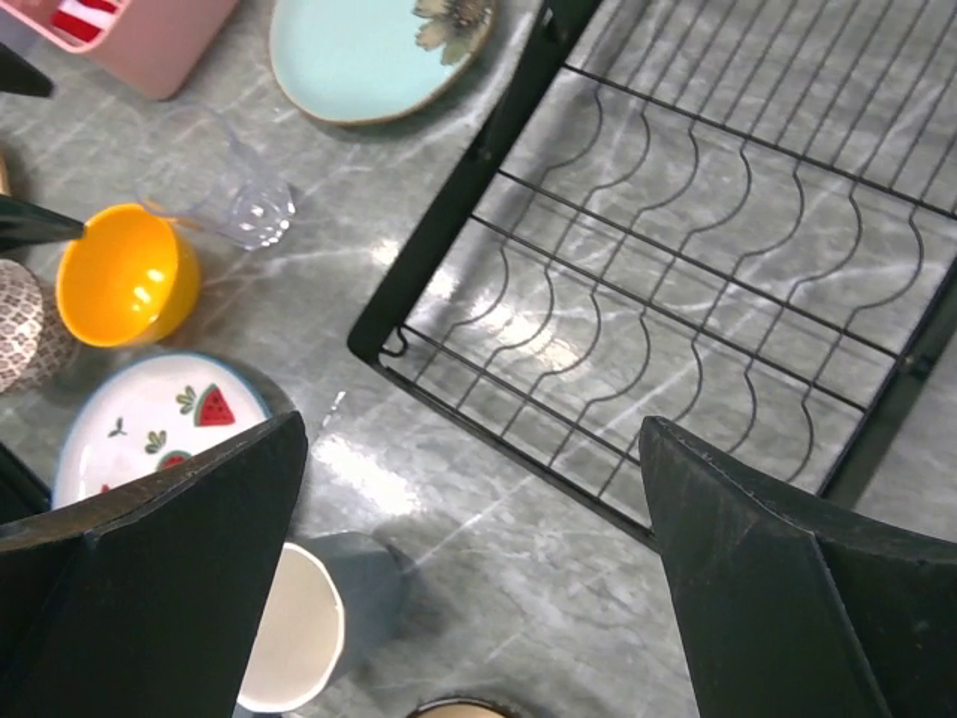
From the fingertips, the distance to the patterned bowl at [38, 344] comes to 45 centimetres.
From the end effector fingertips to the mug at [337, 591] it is 19 centimetres.
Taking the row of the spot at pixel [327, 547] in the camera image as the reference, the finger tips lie above it.
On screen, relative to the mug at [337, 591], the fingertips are higher.
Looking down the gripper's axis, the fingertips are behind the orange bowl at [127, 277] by 27 centimetres.
